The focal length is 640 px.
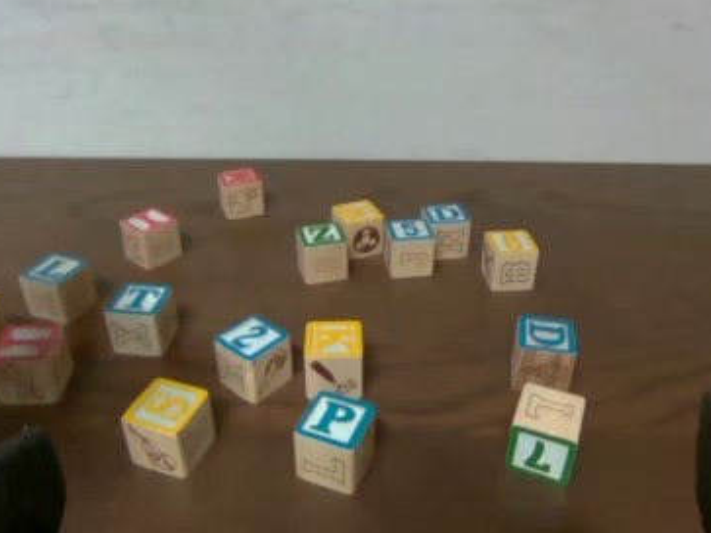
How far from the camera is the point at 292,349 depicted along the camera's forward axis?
1.253 ft

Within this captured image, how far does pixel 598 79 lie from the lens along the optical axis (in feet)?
1.930

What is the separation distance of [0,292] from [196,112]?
0.831 ft

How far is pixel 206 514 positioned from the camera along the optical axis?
28.7 centimetres

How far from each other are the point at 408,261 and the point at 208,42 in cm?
28.8

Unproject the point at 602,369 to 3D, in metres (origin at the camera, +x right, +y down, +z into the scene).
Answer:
(0.145, 0.060, 0.370)

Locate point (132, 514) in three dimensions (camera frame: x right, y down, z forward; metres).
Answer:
(-0.099, 0.110, 0.287)

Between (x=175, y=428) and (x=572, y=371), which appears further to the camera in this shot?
(x=572, y=371)

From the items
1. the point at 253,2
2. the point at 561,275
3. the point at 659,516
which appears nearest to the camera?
the point at 659,516

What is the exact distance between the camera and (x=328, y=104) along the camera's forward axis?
0.599m

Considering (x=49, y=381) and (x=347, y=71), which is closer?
(x=49, y=381)

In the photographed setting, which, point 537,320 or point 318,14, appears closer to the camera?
point 537,320

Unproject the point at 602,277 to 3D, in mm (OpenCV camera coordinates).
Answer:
(179, 8, 454)

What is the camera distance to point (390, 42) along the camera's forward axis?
0.570 metres

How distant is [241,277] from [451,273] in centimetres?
14.9

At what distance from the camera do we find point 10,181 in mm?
576

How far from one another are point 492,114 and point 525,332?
317mm

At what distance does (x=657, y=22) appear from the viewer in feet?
1.841

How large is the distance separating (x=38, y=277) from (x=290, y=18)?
0.313m

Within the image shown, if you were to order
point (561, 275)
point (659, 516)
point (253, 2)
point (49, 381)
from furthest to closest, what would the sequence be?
point (253, 2), point (561, 275), point (49, 381), point (659, 516)

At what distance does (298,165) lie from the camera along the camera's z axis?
61.6cm

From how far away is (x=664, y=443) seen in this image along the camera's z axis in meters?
0.322

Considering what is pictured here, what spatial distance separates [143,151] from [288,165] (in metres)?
0.143
